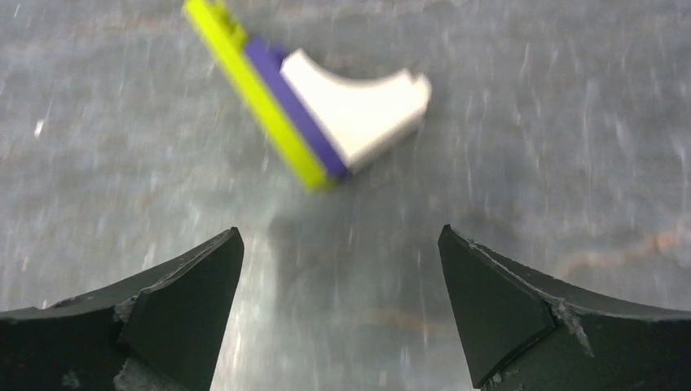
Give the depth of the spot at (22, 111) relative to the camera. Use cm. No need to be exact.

19 centimeters.

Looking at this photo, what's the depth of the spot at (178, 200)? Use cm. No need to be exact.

18 centimeters.

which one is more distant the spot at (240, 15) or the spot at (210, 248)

The spot at (240, 15).

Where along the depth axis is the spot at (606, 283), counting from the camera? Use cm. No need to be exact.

15 centimeters.

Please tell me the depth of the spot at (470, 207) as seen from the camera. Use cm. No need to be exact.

16 centimeters.

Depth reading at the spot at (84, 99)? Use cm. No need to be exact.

19 centimeters.

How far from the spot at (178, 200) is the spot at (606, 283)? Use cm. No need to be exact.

20 centimeters.

